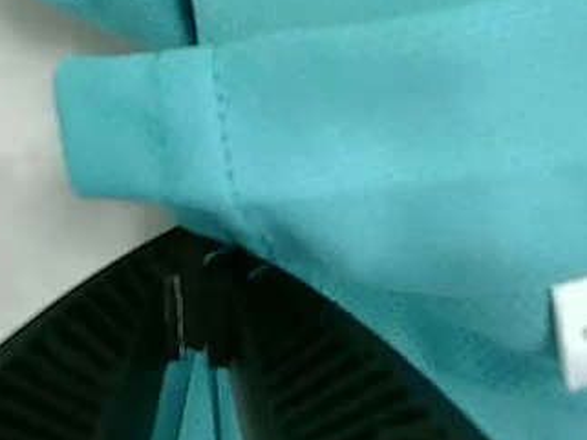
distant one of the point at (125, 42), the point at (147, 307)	point at (125, 42)
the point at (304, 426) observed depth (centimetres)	9.4
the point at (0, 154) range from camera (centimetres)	14.8
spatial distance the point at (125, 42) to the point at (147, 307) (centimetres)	5.2
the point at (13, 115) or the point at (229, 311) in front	point at (229, 311)
